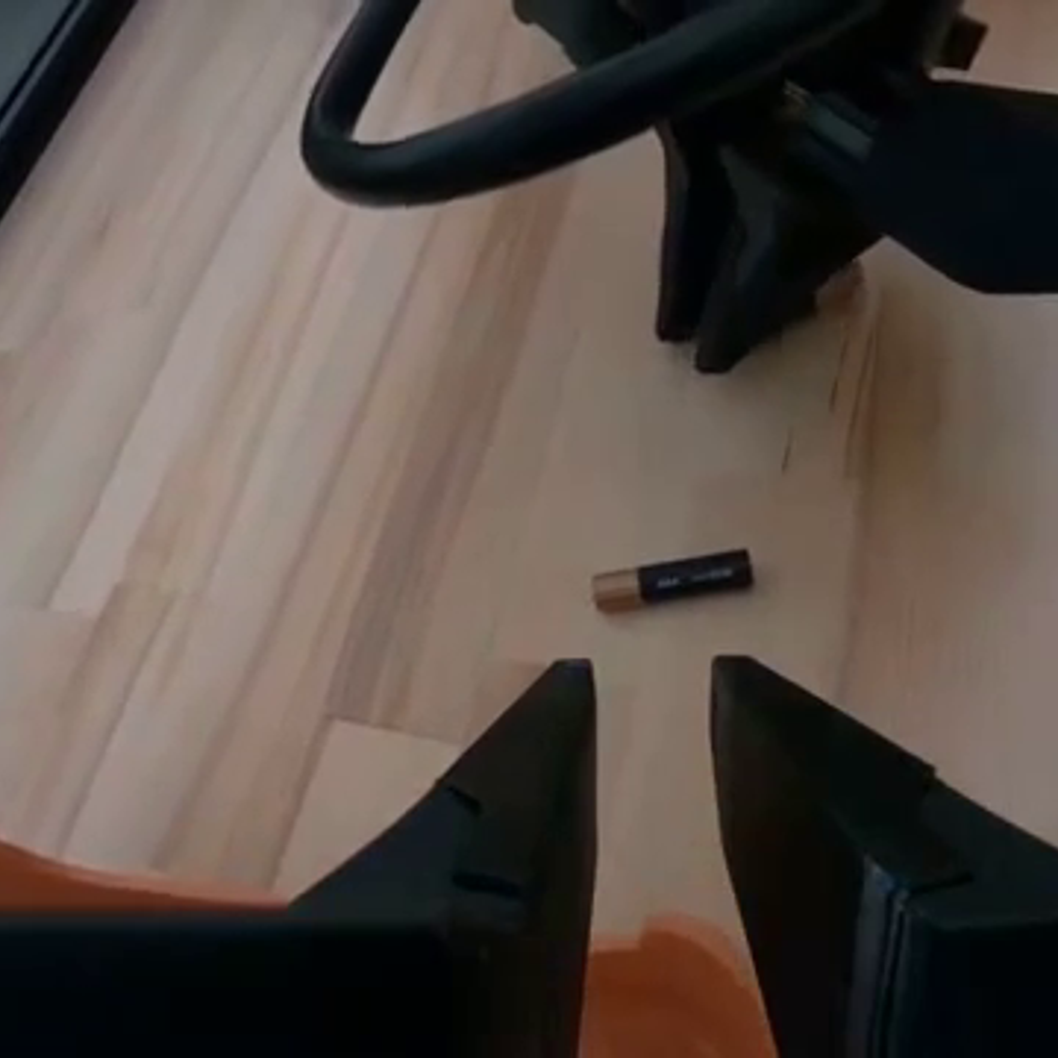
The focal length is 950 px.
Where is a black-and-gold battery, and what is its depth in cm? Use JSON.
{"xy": [627, 589], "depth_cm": 25.8}
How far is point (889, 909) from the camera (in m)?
0.060
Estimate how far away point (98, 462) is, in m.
0.344
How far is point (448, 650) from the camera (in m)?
0.271
